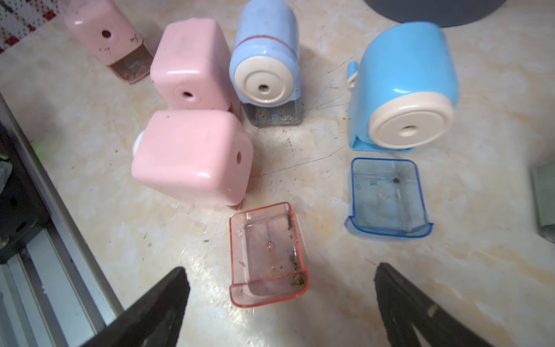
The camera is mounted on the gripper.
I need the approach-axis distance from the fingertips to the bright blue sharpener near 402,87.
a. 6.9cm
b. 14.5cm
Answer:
a
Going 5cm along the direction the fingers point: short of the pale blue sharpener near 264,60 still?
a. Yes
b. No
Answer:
a
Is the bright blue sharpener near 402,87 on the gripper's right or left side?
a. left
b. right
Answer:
b
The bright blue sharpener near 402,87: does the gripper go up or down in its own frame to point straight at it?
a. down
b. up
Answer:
b
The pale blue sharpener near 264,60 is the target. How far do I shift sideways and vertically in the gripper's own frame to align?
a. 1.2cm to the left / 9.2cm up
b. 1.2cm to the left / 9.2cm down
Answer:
a
